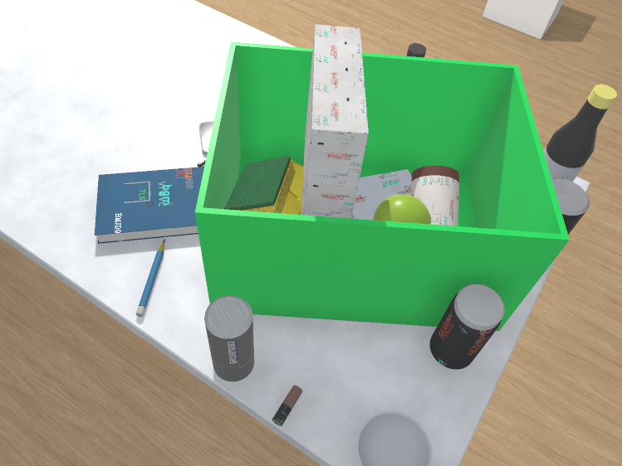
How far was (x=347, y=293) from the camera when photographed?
0.702 metres

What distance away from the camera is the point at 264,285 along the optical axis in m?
0.693

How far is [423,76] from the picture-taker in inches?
30.73

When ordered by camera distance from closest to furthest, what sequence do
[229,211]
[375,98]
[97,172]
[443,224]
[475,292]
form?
1. [229,211]
2. [475,292]
3. [443,224]
4. [375,98]
5. [97,172]

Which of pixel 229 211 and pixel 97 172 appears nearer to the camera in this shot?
pixel 229 211

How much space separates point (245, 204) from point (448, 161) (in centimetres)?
41.6

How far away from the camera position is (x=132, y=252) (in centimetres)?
80.2

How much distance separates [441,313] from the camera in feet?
2.403

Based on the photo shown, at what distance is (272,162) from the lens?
0.704 meters

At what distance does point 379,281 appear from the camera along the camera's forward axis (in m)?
0.674

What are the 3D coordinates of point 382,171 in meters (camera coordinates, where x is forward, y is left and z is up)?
(0.928, -0.120, 0.104)

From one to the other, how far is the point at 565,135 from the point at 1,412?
135.0cm

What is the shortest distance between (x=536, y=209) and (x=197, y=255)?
465 mm

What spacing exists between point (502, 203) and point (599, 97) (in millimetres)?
183

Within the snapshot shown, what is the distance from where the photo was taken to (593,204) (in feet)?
6.047

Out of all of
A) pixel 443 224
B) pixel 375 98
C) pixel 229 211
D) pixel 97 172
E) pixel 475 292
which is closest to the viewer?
pixel 229 211

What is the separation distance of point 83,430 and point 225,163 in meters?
0.905

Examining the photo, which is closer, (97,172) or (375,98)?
(375,98)

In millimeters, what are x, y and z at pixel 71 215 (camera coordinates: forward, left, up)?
(834, 364, 27)

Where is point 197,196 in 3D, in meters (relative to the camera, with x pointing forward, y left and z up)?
(0.845, 0.175, 0.057)

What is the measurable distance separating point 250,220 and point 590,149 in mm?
512

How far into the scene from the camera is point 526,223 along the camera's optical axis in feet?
2.252
